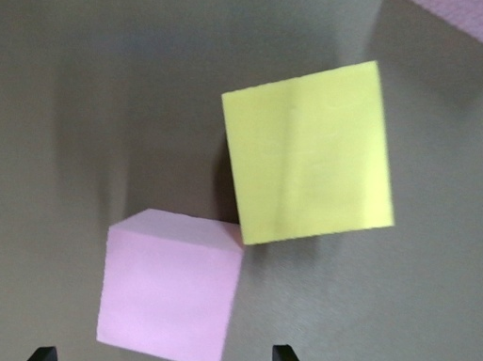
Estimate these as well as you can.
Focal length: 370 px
**Which side of the yellow block at (308, 154), left or right from the camera's view, can a gripper come in from sideways with no risk of bumping the pink block at (167, 289)?**
Right

**Looking at a transparency of this image from its reverse side, is the pink block at (167, 289) to the right or left?**
Right

